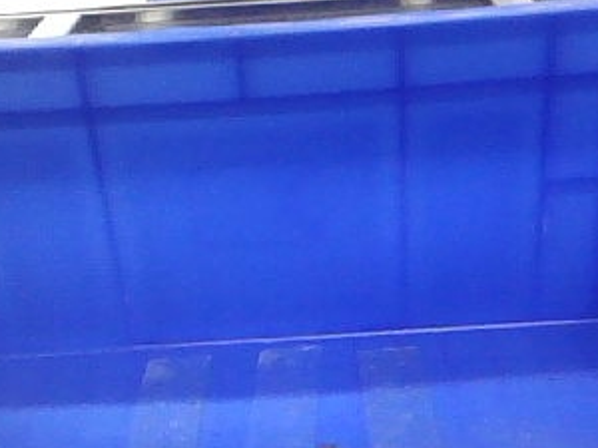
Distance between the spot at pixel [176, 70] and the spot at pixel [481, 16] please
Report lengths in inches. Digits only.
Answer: 5.2
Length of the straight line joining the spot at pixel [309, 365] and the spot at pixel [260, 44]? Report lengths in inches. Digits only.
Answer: 6.1
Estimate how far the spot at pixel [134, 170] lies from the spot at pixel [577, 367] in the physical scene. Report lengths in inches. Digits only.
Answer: 8.8
